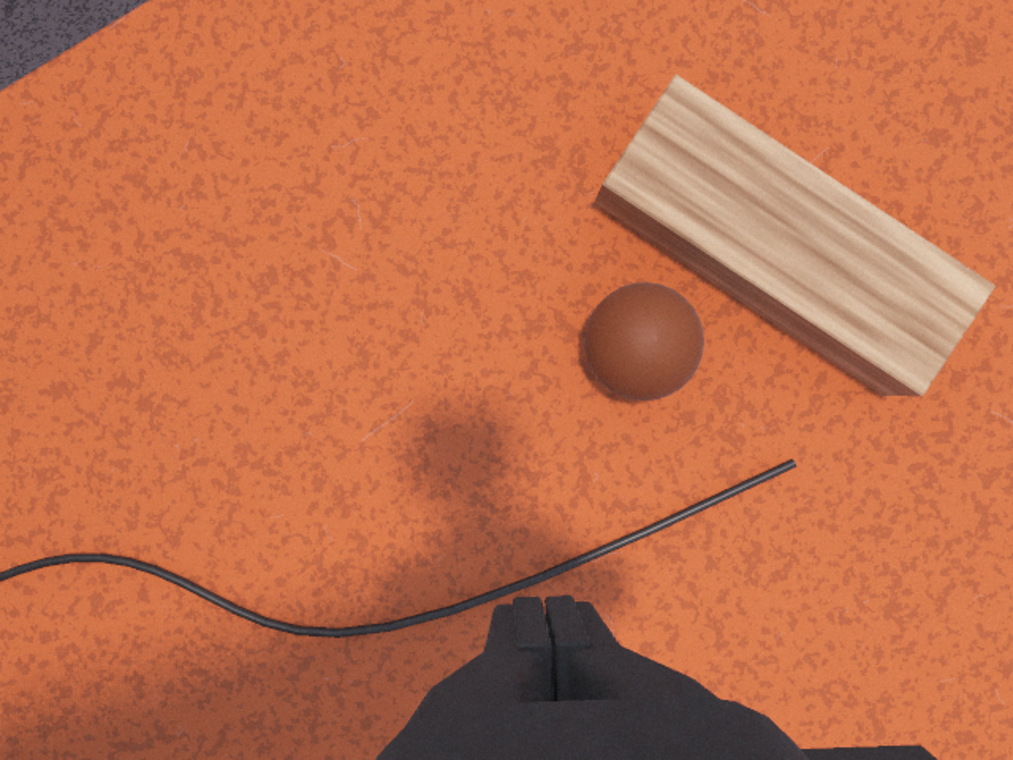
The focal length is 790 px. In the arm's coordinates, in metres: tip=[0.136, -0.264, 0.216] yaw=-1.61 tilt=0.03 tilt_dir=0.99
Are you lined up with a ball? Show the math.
Ball: pixel (644, 341)
Where the gripper would land: (529, 529)
Offset right in the image ≈ 0.039 m
Offset up in the image ≈ 0.071 m
Image right, in the arm's axes = (cos(yaw), sin(yaw)) = (cos(-1.61), sin(-1.61)) = (-0.039, -0.999)
Image up, in the arm's axes = (-sin(yaw), cos(yaw)) = (0.999, -0.039)
Move = offset right × image right + offset up × image up = 0.039 × (-0.039, -0.999) + 0.071 × (0.999, -0.039) = (0.069, -0.042) m
Goal = tip + move = (0.136, -0.264) + (0.069, -0.042) = (0.205, -0.306) m
Length of the move = √(0.069² + (-0.042)²) = 0.081 m
Lined up (within 0.02 m)? 0.081 ≥ 0.02, so no
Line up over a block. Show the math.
Block: pixel (792, 243)
Where the gripper would land: (529, 529)
Offset right in the image ≈ 0.094 m
Offset up in the image ≈ 0.104 m
Image right, in the arm's axes = (cos(yaw), sin(yaw)) = (cos(-1.61), sin(-1.61)) = (-0.039, -0.999)
Image up, in the arm's axes = (-sin(yaw), cos(yaw)) = (0.999, -0.039)
Move = offset right × image right + offset up × image up = 0.094 × (-0.039, -0.999) + 0.104 × (0.999, -0.039) = (0.100, -0.098) m
Goal = tip + move = (0.136, -0.264) + (0.100, -0.098) = (0.236, -0.362) m
Length of the move = √(0.100² + (-0.098)²) = 0.140 m
Already lined up (within 0.02 m)? 0.140 ≥ 0.02, so no
